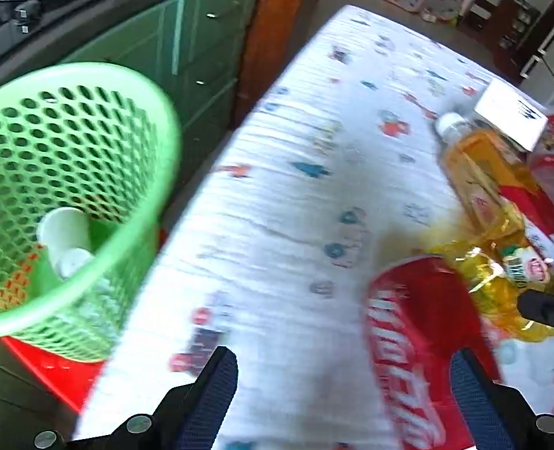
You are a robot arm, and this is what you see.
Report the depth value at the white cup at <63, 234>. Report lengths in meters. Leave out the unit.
0.381
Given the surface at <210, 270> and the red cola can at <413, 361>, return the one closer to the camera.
red cola can at <413, 361>
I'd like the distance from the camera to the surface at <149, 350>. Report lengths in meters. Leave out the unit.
0.182
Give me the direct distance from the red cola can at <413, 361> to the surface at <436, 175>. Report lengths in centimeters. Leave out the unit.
20.9
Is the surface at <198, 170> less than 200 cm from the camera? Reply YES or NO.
YES.
